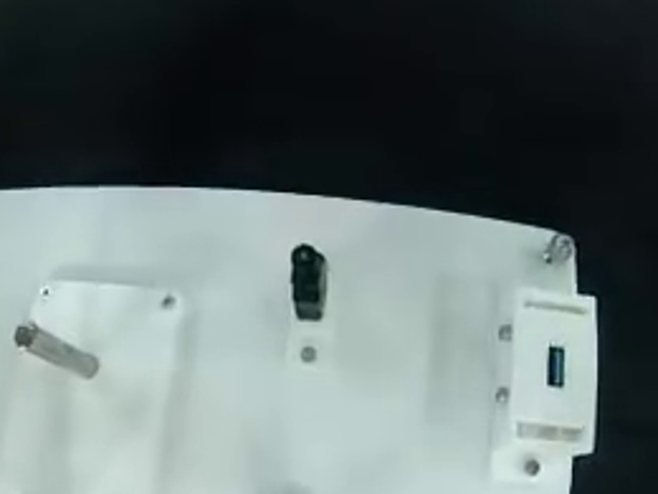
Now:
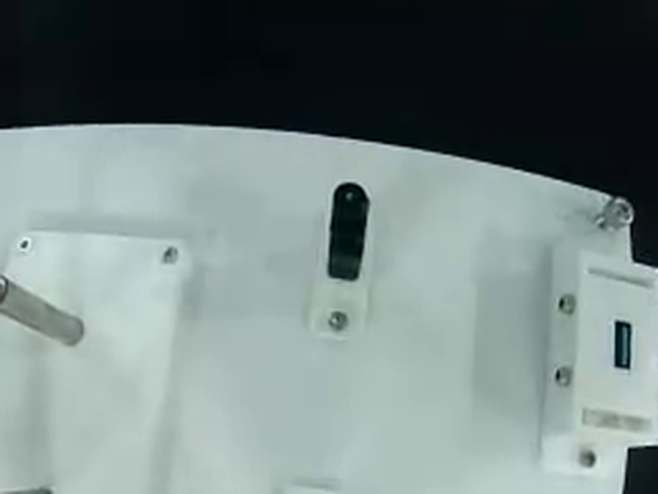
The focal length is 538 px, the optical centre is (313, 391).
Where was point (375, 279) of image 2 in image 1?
[342, 318]
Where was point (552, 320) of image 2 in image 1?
[496, 347]
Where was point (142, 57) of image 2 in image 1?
[144, 123]
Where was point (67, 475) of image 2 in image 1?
[82, 486]
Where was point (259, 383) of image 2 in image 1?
[244, 408]
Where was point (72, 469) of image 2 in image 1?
[86, 482]
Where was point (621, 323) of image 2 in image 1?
[554, 347]
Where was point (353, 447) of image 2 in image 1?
[322, 460]
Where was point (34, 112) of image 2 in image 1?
[50, 173]
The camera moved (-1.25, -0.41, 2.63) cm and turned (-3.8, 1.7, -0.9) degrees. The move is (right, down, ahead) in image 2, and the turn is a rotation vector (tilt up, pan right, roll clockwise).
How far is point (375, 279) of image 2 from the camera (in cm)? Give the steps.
In image 1: (342, 318)
Lens distortion: small
With the camera's turn undone = (342, 318) rotated by (3.8, -1.7, 0.9) degrees = (328, 282)
Disparity in x = 328 − 375 = -47 px
Pixels from centre = 328 − 313 = 15 px
Depth = (focal length × move right − pixels from centre × move ahead) / disparity = (538 × (-1.25) − 15 × 2.63) / (-47) = (-672.5 − 39.45) / (-47) = -711.95 / (-47) = 15.1 cm
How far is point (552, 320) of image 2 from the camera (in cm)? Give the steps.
In image 1: (496, 347)
Lens distortion: too large to triangulate
Estimated depth ≈ 13.9 cm
